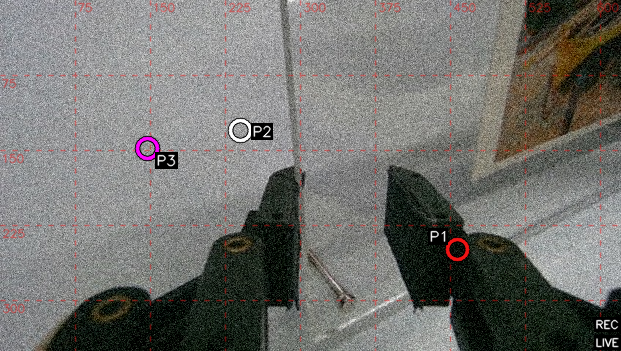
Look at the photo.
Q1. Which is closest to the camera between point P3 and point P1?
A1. point P1

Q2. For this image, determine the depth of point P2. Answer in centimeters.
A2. 20.9 centimetres

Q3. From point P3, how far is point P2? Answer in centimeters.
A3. 5.7 centimetres

